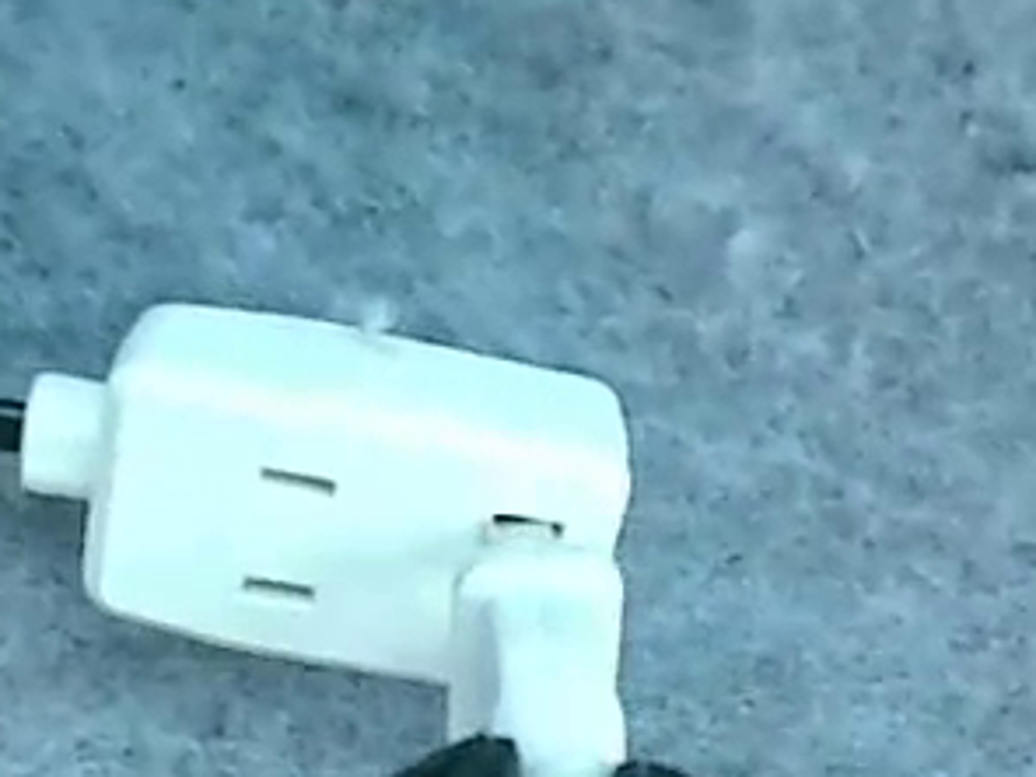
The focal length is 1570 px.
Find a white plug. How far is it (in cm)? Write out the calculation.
Pixel: (295, 481)
Opposite edges: (25, 436), (610, 548)
Size in pixels = √((610 − 25)² + (548 − 436)²) = 596 px
True size ≈ 5.7 cm
Distance = focal length × true size / size in pixels = 1570 × 5.7 / 596 = 15.0 cm
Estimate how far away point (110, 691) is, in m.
0.181
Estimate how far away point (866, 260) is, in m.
0.157
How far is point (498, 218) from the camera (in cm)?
15.4
